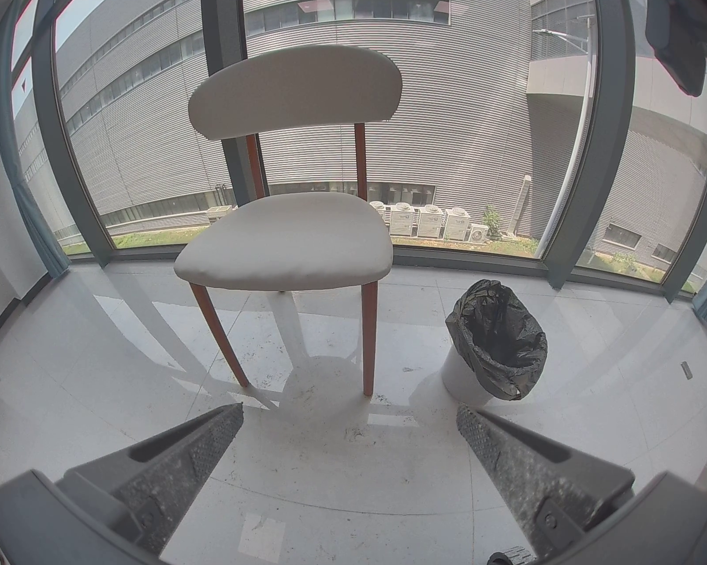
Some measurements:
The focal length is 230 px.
What depth does the camera see the spot at pixel (x=206, y=386) at? Roughly is fine.
approximately 58 cm
distance the spot at pixel (x=161, y=420) and the spot at pixel (x=346, y=175)
Roughly is fine.
approximately 110 cm
Which is further off, the spot at pixel (x=310, y=174) or the spot at pixel (x=322, y=452)?
the spot at pixel (x=310, y=174)
Tell me the distance between the spot at pixel (x=206, y=386) and the spot at pixel (x=322, y=452). Roughly is fine.
approximately 41 cm
Can you tell how far the spot at pixel (x=161, y=420) is from the camera? Roughly is fine.
approximately 48 cm
